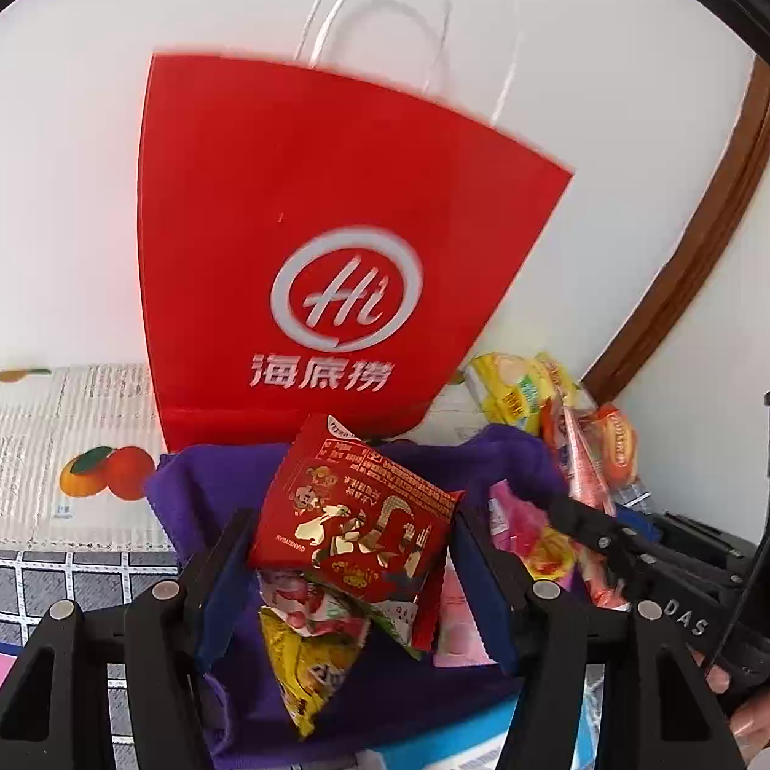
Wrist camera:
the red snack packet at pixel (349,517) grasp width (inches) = 2
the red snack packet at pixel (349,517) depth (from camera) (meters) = 0.10
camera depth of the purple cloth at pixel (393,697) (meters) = 0.20
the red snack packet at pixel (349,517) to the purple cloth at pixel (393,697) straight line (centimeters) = 19
